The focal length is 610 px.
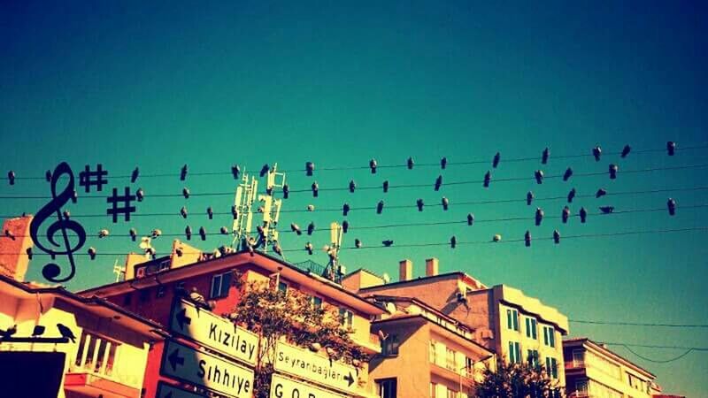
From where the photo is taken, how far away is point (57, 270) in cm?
1140

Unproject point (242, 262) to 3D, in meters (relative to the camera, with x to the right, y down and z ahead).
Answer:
(-7.02, 4.00, 38.62)

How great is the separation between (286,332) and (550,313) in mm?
38695

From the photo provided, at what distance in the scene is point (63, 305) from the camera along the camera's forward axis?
2528 cm

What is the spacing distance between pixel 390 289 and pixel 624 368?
34.8 metres

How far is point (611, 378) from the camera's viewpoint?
70938 mm

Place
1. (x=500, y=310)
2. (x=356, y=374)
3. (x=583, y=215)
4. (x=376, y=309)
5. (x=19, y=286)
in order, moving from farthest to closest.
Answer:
(x=500, y=310)
(x=376, y=309)
(x=19, y=286)
(x=583, y=215)
(x=356, y=374)

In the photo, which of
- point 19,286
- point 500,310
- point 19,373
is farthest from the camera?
point 500,310

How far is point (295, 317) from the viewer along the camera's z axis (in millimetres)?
32469

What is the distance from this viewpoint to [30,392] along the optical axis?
24.3 ft

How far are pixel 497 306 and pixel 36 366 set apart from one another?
52.0m

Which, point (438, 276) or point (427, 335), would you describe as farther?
point (438, 276)

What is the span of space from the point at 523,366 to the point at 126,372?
98.5 feet

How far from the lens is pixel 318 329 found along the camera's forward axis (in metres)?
33.4

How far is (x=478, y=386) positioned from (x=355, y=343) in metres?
13.3

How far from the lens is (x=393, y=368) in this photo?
153 feet

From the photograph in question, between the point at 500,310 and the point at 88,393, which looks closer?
the point at 88,393

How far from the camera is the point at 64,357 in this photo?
754 centimetres

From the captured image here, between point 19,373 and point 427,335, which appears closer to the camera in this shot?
point 19,373

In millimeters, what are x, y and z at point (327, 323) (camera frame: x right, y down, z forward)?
(-1453, 6919, 34000)

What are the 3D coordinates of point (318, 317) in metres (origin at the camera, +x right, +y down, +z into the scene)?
(-1.96, 6.51, 33.41)

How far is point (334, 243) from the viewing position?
4878 cm

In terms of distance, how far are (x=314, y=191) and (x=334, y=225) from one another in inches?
1182
